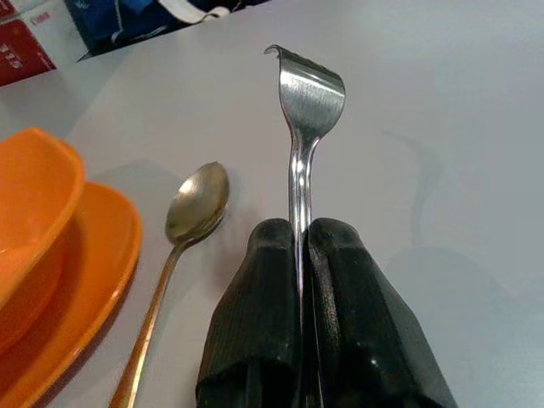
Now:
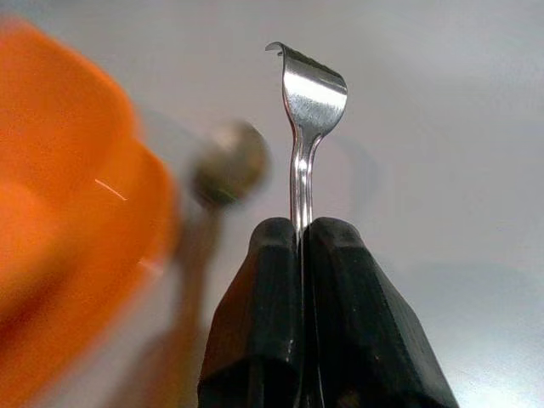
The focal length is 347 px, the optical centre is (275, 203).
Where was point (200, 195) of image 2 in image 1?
[171, 234]
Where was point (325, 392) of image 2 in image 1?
on the gripper
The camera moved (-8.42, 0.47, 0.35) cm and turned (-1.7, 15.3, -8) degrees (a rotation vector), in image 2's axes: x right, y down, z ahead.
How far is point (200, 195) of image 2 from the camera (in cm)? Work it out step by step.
In image 1: (171, 234)
Lens distortion: small
With the camera's turn undone = (171, 234) rotated by (1.7, -15.3, 8) degrees = (56, 203)
Shift in x = 56 − 200 = -144 px
Pixels from centre = 56 − 275 = -219 px
Depth = (focal length × move right − pixels from centre × move ahead) / shift = (347 × (-8.42) − (-219) × 0.35) / (-144) = (-2921.74 − (-76.65)) / (-144) = -2845.09 / (-144) = 19.8 cm
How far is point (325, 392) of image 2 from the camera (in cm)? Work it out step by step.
In image 1: it moves with the camera, so can't triangulate
Depth ≈ 6.5 cm
